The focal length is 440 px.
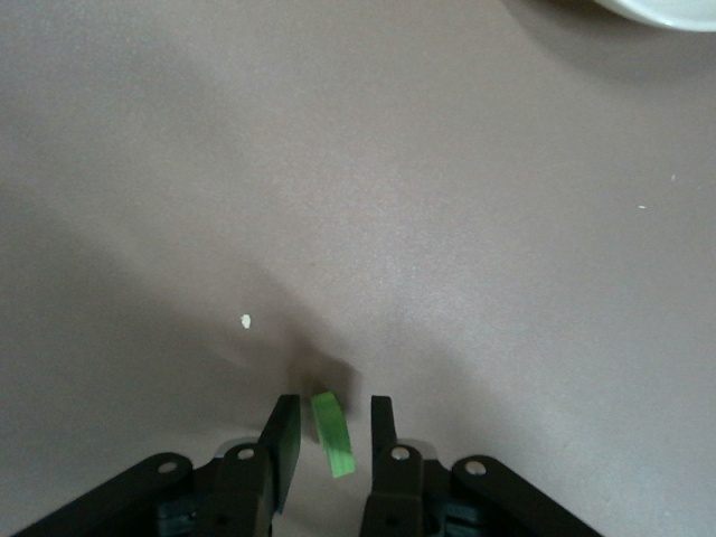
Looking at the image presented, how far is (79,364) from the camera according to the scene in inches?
5.44

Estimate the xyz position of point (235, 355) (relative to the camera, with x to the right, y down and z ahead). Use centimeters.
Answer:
(-4.4, 2.9, 15.2)

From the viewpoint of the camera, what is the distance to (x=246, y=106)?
0.447ft

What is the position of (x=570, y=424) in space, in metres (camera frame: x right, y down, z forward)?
(0.100, 0.072, 0.206)

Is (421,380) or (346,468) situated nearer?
(346,468)

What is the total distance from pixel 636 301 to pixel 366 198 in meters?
0.141

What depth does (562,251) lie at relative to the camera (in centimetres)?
18.3

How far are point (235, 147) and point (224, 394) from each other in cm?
8.5

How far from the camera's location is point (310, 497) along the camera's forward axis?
6.82 inches

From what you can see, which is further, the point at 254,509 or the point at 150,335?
the point at 150,335

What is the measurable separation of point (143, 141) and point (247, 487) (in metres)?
0.102

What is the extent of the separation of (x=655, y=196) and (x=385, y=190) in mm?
127

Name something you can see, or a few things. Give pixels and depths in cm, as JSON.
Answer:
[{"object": "green letter", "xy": [331, 435], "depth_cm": 14.9}]

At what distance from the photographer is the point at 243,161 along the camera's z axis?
5.49 inches

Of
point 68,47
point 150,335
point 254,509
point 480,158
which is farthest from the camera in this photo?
point 480,158

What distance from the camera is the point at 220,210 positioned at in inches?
5.54

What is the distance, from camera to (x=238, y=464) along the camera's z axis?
0.113 m

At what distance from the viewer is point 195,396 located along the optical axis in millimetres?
151
